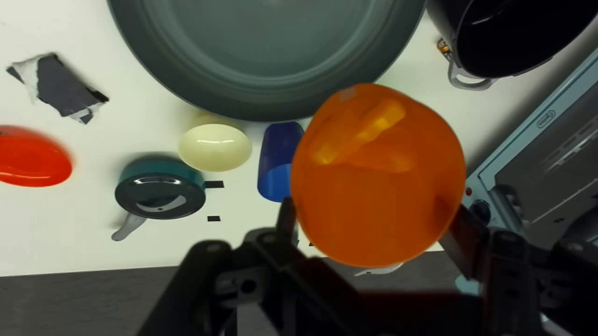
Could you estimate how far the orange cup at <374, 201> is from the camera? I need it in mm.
Roughly 163 mm.
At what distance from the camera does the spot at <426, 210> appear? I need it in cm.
Estimated at 15.6 cm.
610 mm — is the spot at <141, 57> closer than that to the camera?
yep
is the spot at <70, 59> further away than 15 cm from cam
yep
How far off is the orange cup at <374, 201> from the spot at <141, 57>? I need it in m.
Looks like 0.242 m.
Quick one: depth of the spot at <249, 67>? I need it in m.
About 0.347 m.
